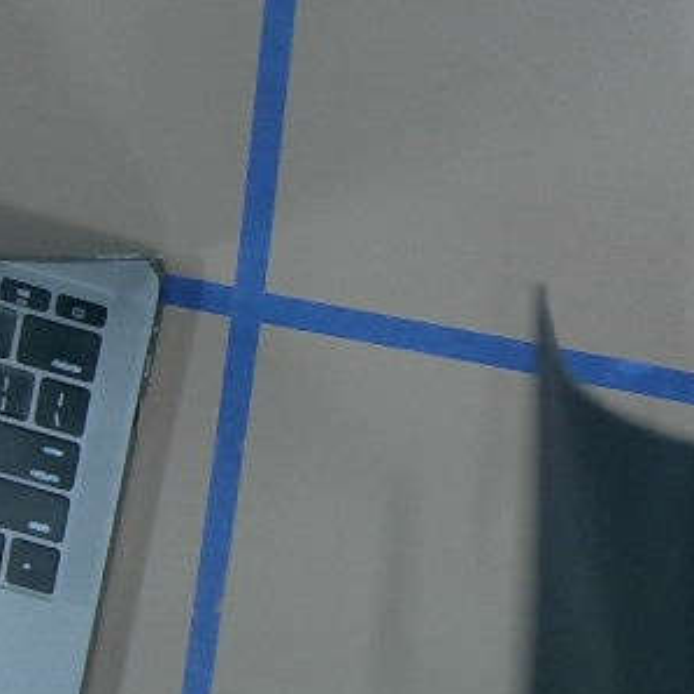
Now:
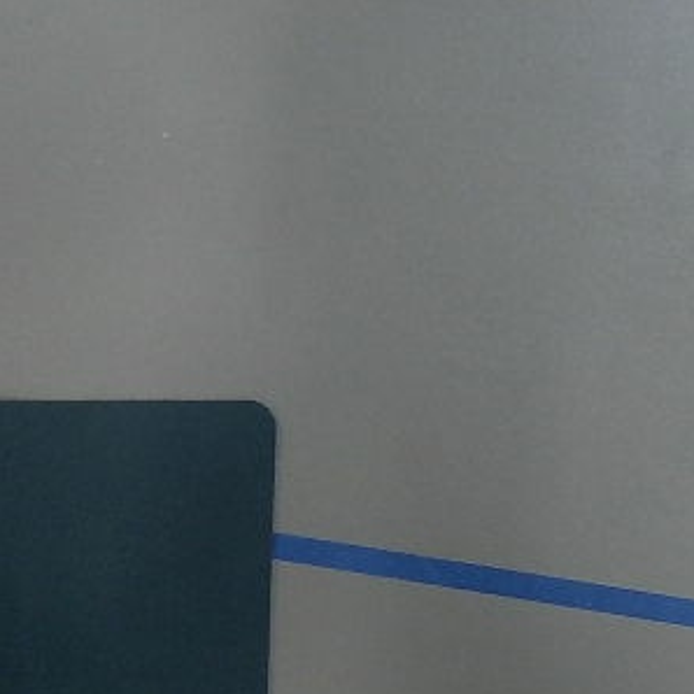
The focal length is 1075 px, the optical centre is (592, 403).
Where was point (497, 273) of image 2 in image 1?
out of view
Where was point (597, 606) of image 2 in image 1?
out of view
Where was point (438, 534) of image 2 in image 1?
out of view
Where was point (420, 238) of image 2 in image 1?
out of view
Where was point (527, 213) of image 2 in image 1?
out of view
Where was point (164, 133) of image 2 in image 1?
out of view
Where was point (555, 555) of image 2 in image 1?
out of view
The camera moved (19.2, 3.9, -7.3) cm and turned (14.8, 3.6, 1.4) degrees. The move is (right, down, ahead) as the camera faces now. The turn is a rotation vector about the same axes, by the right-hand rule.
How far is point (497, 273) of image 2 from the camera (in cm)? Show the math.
In image 1: out of view, so can't triangulate
Depth by eye ≈ 41.5 cm
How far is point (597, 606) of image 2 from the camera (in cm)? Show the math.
In image 1: out of view, so can't triangulate
Depth by eye ≈ 40.3 cm
